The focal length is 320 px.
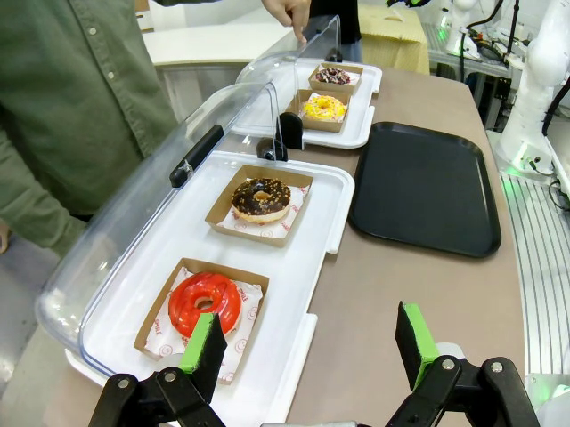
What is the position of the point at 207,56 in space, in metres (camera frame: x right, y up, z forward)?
(-0.300, 0.633, 1.130)

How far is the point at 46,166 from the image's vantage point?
0.45m

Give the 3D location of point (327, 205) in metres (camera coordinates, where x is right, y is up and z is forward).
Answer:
(0.069, 0.020, 0.523)

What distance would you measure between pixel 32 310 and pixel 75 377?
1496 mm

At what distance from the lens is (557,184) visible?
2.393ft

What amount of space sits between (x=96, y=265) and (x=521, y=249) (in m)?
0.78

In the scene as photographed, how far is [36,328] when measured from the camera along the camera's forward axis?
1.25 meters

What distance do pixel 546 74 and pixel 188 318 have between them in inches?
38.31

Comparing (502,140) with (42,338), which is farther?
(42,338)

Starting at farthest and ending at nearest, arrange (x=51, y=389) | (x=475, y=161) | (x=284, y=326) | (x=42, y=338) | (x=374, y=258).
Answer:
(x=42, y=338) → (x=51, y=389) → (x=475, y=161) → (x=374, y=258) → (x=284, y=326)

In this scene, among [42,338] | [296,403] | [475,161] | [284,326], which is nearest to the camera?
[296,403]

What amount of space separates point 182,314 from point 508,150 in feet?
3.18

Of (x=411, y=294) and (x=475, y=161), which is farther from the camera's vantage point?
(x=475, y=161)

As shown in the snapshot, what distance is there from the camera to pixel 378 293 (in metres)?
0.41

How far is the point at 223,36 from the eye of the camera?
134.7 centimetres

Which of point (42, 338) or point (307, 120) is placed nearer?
point (307, 120)

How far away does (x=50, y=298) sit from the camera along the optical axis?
245 millimetres

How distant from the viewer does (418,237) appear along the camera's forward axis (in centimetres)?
47.3

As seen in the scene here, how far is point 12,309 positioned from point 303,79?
1914 millimetres

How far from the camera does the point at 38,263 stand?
154.1cm

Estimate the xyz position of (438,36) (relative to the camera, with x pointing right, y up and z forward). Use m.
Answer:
(0.828, 0.983, 1.407)

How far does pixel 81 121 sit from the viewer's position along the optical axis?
0.45 m

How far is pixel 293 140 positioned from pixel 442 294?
39.6 cm
